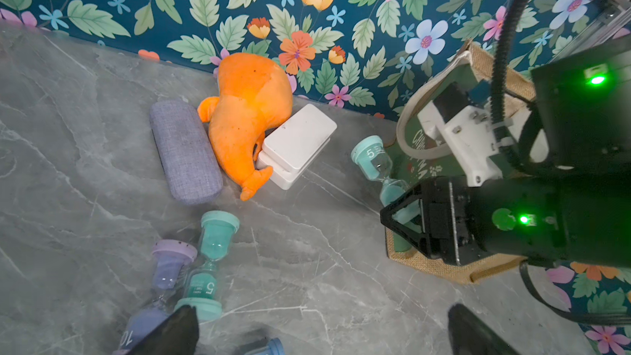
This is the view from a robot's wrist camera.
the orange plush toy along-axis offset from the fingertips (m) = 0.293
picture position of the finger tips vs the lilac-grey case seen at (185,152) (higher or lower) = lower
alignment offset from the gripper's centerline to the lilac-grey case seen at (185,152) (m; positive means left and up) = 0.176, -0.036
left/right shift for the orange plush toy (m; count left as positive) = 0.113
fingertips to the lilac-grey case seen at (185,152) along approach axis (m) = 0.233
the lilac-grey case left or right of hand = left
